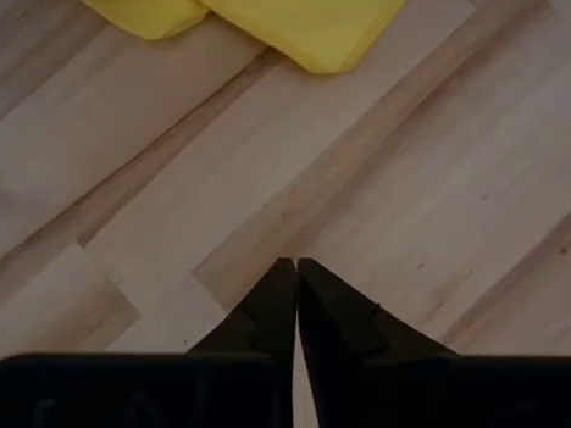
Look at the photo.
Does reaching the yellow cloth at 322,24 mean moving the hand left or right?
Right
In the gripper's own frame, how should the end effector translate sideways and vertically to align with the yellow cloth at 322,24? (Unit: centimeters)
1.4 cm to the right; 7.3 cm up
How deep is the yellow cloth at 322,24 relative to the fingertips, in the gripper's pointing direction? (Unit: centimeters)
8.3 cm
